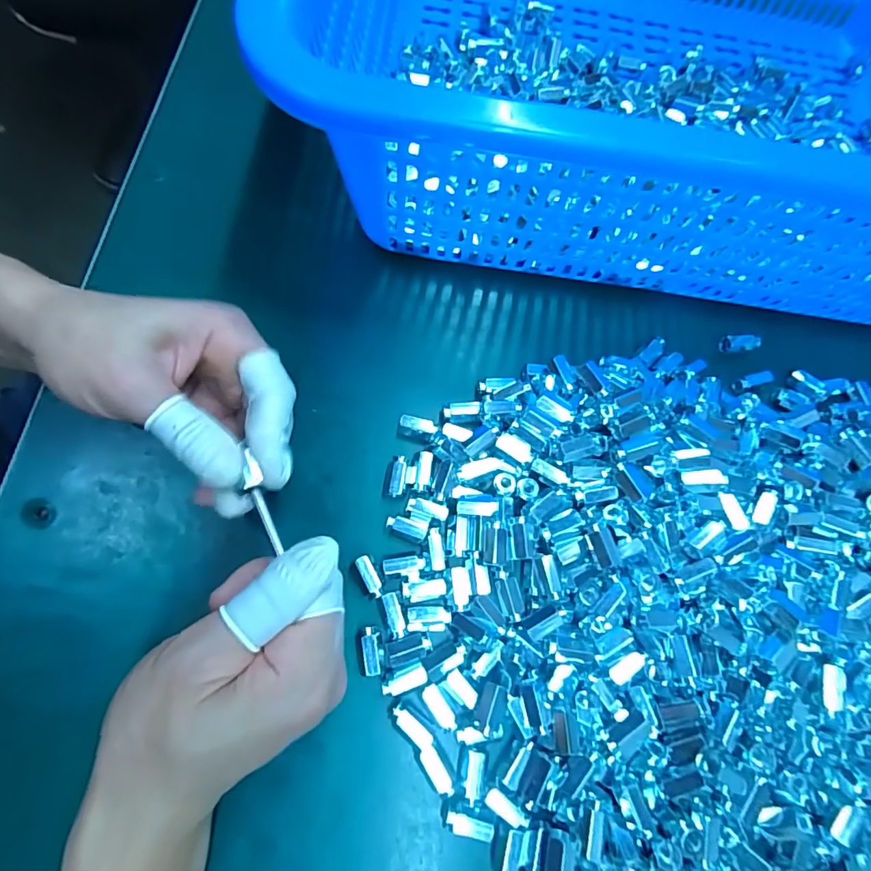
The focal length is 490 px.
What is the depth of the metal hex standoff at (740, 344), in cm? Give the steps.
Edges: (719, 344), (761, 343)
Real size ≈ 2.7 cm
Size in the image = √((761 − 719)² + (344 − 343)²) = 42 px
Depth = focal length × real size / size in the image = 490 × 2.7 / 42 = 31.5 cm
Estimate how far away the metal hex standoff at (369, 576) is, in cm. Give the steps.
Edges: (360, 556), (378, 597)
Real size ≈ 2.2 cm
Size in the image = √((378 − 360)² + (597 − 556)²) = 45 px
Depth = focal length × real size / size in the image = 490 × 2.2 / 45 = 24.0 cm
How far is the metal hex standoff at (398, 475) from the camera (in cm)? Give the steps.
Edges: (399, 456), (395, 498)
Real size ≈ 2.2 cm
Size in the image = √((399 − 395)² + (498 − 456)²) = 42 px
Depth = focal length × real size / size in the image = 490 × 2.2 / 42 = 25.7 cm
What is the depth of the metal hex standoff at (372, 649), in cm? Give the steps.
Edges: (368, 626), (374, 677)
Real size ≈ 2.4 cm
Size in the image = √((374 − 368)² + (677 − 626)²) = 51 px
Depth = focal length × real size / size in the image = 490 × 2.4 / 51 = 23.1 cm
